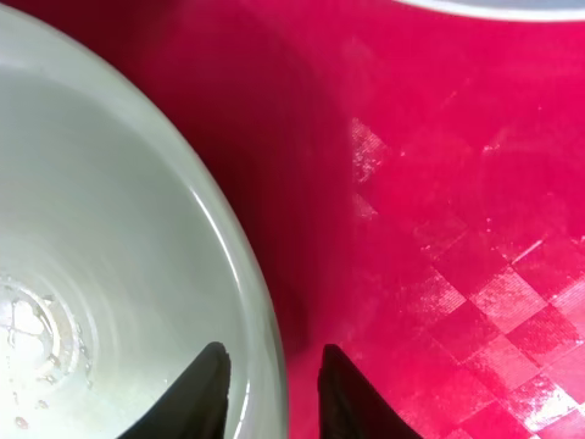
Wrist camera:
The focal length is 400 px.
the camera and the red tray floor at <518, 318> less than 5.8 cm apart?
A: Yes B: No
B
camera to the spot at pixel <122, 107> distance pls
A: 21.0 cm B: 9.7 cm C: 45.5 cm
B
Report the depth value at the spot at pixel <211, 272>.
A: 5.2 cm B: 19.7 cm C: 2.7 cm D: 10.1 cm
D
depth of the spot at pixel <391, 209>
A: 9.7 cm B: 45.4 cm C: 98.2 cm D: 21.0 cm
A
Estimate the camera's range to the spot at pixel <435, 170>.
A: 6.4 cm B: 9.4 cm C: 4.3 cm
B
Kindly provide the distance between the red tray floor at <518, 318> and the spot at pixel <211, 272>.
A: 3.7 cm B: 7.6 cm
B
